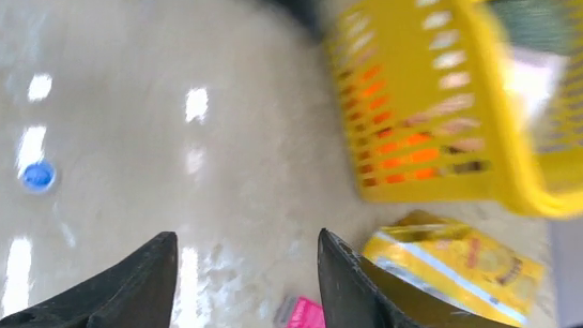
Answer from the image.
Q1. What would you say the width of the blue cap is?
[A] 0.03m [B] 0.12m [C] 0.06m
A1. [A] 0.03m

Q2. Not the pixel distance, the real one: how far is the basket at <434, 123> from the blue cap at <37, 177>?
[A] 0.57m [B] 0.35m
A2. [B] 0.35m

Q3. The basket or the blue cap: which one is nearer the camera?
[A] the blue cap [B] the basket
A3. [B] the basket

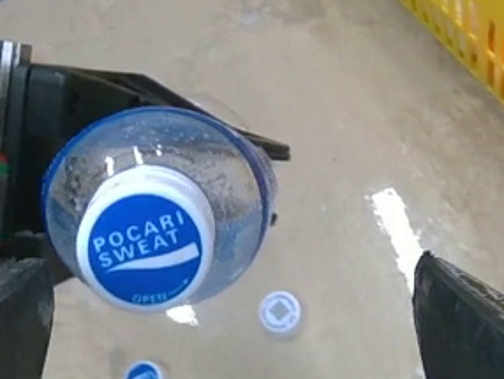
Q4. What would you say the width of the dark blue label at <145, 244> is? Roughly is fine.
A4. 0.02m

Q5. Not the pixel distance, the real one: how far is the dark blue label at <145, 244> from the blue-labelled bottle at <157, 196>? Roughly is fine.
A5. 0.01m

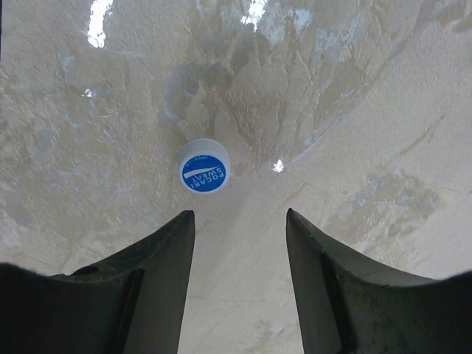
Q6. What would you say the width of the cap is?
[A] 0.03m [B] 0.01m
A6. [A] 0.03m

